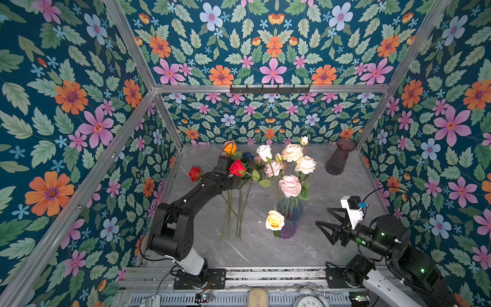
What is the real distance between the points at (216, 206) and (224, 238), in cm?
16.8
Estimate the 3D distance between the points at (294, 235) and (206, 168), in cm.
61.0
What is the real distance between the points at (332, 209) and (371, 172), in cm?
65.6
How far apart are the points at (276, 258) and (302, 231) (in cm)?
17.1
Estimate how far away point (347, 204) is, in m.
0.54
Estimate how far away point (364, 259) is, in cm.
67.3
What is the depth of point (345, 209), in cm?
54.4
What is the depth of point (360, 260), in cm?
67.1
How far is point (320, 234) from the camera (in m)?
0.87
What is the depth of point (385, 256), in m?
0.50
